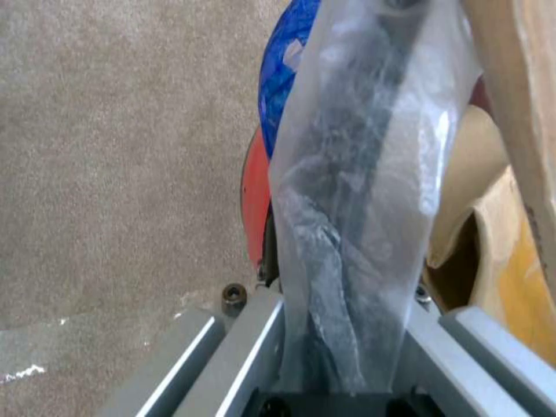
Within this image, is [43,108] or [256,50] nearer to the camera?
[43,108]

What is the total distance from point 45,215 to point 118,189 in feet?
0.272

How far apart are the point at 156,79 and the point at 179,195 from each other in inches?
5.09

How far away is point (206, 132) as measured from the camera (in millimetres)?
413

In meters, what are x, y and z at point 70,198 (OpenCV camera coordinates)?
(-0.260, -0.009, 0.353)

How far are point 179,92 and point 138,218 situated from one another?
5.73 inches

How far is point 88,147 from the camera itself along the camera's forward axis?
36.8cm

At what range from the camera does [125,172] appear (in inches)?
14.83

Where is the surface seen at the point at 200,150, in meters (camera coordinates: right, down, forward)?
(-0.110, -0.062, 0.406)

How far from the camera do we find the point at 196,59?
0.423m

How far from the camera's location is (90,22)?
15.14 inches

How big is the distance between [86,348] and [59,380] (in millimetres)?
34

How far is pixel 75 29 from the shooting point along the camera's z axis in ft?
1.248

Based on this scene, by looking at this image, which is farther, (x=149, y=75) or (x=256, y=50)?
(x=256, y=50)

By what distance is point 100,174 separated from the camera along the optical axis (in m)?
0.368

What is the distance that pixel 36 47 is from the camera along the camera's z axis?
36.5 cm

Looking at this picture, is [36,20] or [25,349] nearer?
[25,349]

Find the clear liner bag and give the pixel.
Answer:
(358, 191)
